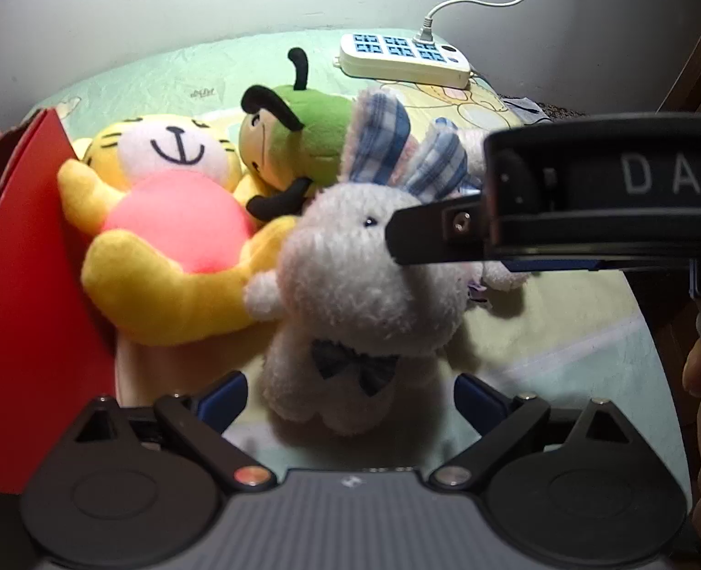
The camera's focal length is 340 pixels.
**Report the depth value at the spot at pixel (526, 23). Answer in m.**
about 0.473 m

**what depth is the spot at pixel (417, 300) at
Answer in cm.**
about 11.4 cm

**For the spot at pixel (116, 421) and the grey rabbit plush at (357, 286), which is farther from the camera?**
the grey rabbit plush at (357, 286)

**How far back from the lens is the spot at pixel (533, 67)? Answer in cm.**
about 57.4 cm

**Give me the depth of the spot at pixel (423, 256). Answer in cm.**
about 9.9 cm

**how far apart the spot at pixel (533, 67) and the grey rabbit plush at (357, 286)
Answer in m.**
about 0.794 m

